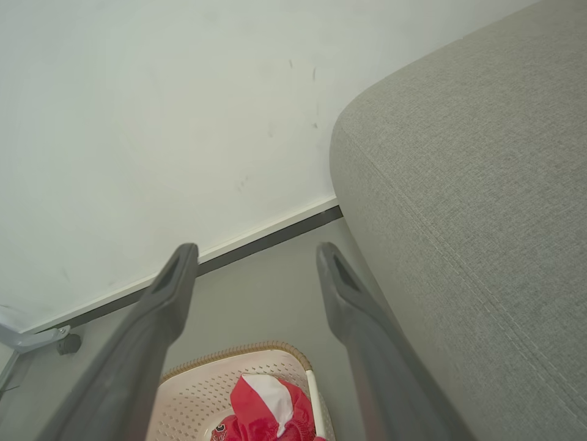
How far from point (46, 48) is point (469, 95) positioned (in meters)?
0.64

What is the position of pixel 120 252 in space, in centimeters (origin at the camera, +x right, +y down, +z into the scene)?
(-45.2, 8.1, 73.5)

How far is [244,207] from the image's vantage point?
2.334ft

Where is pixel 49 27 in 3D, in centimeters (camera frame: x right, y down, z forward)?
(-39.9, -31.9, 46.1)

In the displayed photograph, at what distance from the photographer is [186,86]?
54.7 centimetres

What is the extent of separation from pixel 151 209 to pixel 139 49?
325 millimetres

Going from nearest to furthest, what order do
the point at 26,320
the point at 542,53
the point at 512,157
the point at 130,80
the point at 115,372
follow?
the point at 115,372
the point at 512,157
the point at 542,53
the point at 130,80
the point at 26,320

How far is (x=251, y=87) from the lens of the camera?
56.6cm

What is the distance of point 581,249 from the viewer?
17.7cm

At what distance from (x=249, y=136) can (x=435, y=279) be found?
18.77 inches

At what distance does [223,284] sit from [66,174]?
43.6 cm

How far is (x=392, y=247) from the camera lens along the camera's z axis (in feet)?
1.01

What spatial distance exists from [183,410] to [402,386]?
1.831 feet

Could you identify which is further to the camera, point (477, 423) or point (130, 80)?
point (130, 80)

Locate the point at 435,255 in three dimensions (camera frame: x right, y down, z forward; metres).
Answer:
(0.115, 0.029, 0.249)

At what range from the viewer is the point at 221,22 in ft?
1.65

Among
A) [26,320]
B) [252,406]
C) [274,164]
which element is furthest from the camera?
[26,320]

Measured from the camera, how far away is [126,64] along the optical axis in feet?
1.68

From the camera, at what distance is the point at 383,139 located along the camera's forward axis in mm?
353

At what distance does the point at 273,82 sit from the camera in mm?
566

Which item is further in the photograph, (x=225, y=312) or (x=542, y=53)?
(x=225, y=312)

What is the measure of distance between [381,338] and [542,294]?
6.44 inches
